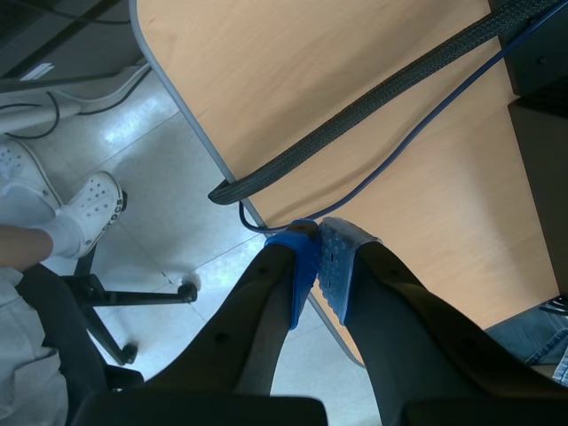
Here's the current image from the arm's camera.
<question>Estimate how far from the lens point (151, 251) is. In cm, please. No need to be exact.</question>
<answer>118</answer>
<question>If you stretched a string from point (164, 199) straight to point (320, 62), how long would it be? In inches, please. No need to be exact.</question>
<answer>36</answer>
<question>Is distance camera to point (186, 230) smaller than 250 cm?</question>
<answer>Yep.</answer>
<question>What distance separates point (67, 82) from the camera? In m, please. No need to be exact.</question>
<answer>0.73</answer>
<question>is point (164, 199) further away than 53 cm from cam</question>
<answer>Yep.</answer>
